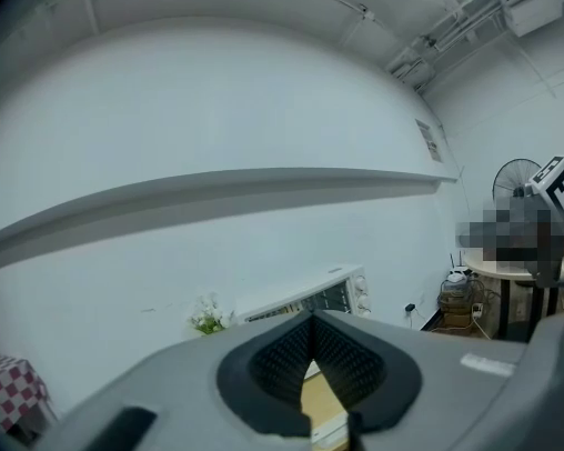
Depth estimate for the spot at pixel column 271, row 209, please.
Options: 0.868 m | 0.484 m
-> 0.868 m
Depth reading at the spot at pixel column 249, row 131?
Options: 0.156 m | 0.731 m | 1.586 m | 0.337 m
-> 0.731 m
From the camera, how far is the spot at pixel column 453, row 234?
Options: 0.987 m | 1.491 m
-> 1.491 m
Where along the depth axis is the spot at pixel column 234, row 281, counting from the camera?
Options: 1.545 m | 0.754 m
-> 0.754 m
Taking 0.3 m as the threshold, is the spot at pixel column 282, row 246 beyond it from the camera?
Options: No | Yes
-> Yes
How far away does the spot at pixel column 418, row 129 sit from the point where this was shot?
Options: 0.315 m | 1.351 m | 0.652 m | 2.800 m
-> 1.351 m
Estimate the true distance between the spot at pixel column 249, row 131 and the spot at pixel column 271, row 209.
Options: 0.146 m | 0.643 m | 0.392 m | 0.239 m
-> 0.392 m
